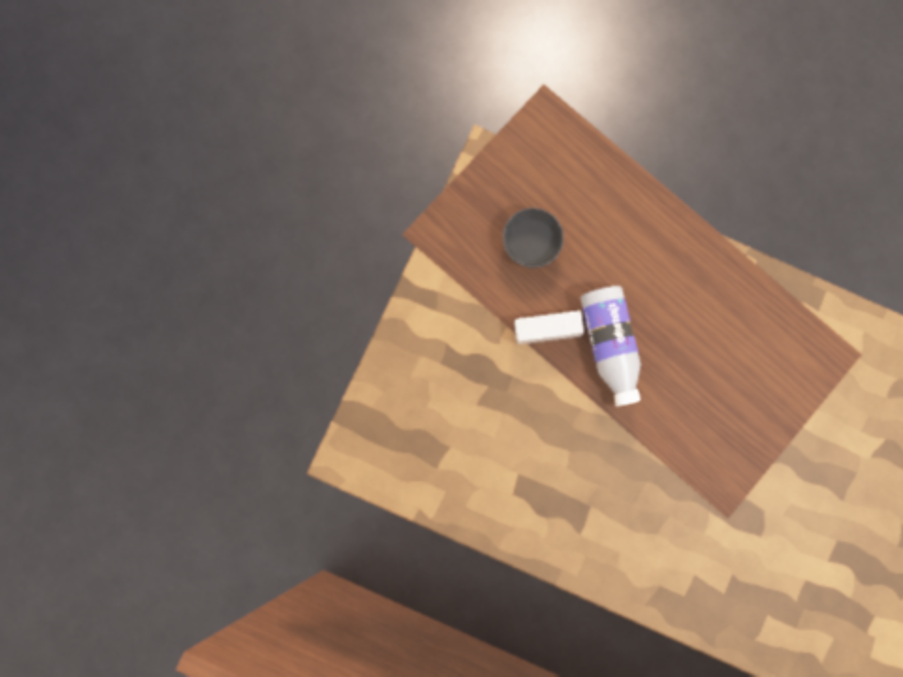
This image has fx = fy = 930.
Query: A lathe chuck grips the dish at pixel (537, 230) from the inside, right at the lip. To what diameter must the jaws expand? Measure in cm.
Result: approx. 7.5 centimeters
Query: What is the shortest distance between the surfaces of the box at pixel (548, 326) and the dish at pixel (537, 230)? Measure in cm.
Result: approx. 6.5 centimeters
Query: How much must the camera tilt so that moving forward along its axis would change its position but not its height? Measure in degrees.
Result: approx. 81°
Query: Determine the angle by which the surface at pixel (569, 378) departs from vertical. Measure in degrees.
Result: approx. 88°
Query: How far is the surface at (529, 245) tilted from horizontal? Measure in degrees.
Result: approx. 0°
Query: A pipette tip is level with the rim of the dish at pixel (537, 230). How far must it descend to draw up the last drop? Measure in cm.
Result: approx. 2.3 centimeters
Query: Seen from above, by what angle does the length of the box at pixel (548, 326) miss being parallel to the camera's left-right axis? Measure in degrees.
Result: approx. 7°
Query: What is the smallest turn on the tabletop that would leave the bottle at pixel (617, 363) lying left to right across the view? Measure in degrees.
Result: approx. 78°
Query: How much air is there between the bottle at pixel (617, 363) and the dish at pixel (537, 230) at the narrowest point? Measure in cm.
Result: approx. 5.9 centimeters
